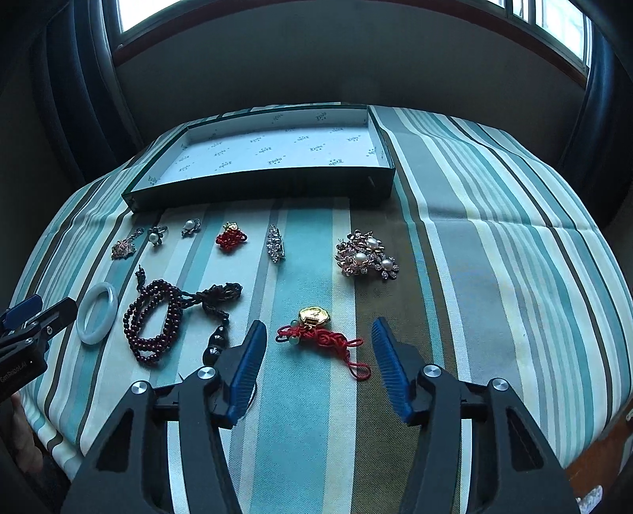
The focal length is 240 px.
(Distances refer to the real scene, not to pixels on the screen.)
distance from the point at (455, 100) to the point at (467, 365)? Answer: 87.7 centimetres
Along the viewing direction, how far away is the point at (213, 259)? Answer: 19.7 centimetres
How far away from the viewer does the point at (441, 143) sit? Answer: 31.4 centimetres
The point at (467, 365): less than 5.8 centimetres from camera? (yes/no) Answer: no
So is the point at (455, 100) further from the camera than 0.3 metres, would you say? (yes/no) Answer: yes
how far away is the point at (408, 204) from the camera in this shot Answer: 22.2 centimetres
